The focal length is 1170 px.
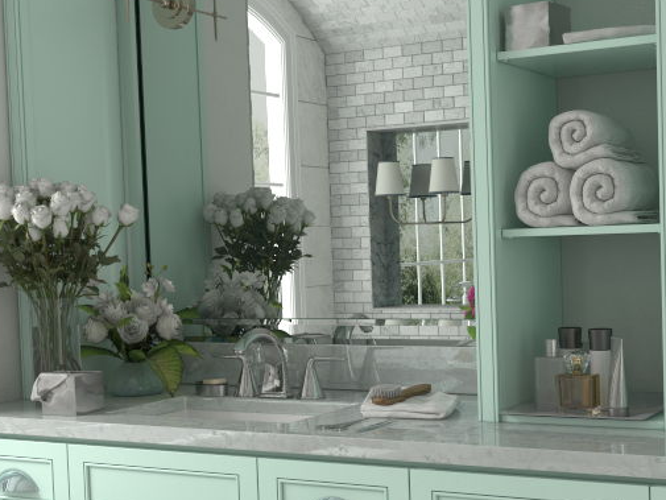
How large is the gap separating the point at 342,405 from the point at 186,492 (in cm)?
52

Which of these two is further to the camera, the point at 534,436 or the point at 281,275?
the point at 281,275

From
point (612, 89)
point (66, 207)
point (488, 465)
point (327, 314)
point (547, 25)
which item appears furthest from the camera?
point (327, 314)

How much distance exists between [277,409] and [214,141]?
90cm

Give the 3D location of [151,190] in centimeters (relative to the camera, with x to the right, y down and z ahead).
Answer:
(-58, -19, 381)

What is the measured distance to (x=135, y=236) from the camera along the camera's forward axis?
384 centimetres

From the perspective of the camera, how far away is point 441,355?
10.7 ft

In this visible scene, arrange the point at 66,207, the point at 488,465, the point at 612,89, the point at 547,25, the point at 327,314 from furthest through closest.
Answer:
1. the point at 327,314
2. the point at 66,207
3. the point at 612,89
4. the point at 547,25
5. the point at 488,465

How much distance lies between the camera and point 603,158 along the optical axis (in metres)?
2.63

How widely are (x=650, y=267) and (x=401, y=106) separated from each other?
850mm

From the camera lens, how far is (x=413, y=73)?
330cm

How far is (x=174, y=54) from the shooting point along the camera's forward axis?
3.75 m

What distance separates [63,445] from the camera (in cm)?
306

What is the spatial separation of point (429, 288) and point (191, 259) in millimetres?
847

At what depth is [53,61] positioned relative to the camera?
3612 millimetres

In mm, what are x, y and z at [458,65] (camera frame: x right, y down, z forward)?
(346, -508, 3229)

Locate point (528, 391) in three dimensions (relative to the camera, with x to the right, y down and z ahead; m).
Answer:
(0.49, 0.35, 2.87)

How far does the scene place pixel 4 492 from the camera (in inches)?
125

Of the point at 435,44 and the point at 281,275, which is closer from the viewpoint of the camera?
the point at 435,44

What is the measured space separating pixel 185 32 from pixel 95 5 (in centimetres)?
30

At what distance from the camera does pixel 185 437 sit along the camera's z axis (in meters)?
2.84

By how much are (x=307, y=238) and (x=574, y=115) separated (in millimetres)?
1086

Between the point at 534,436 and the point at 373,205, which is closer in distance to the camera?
the point at 534,436
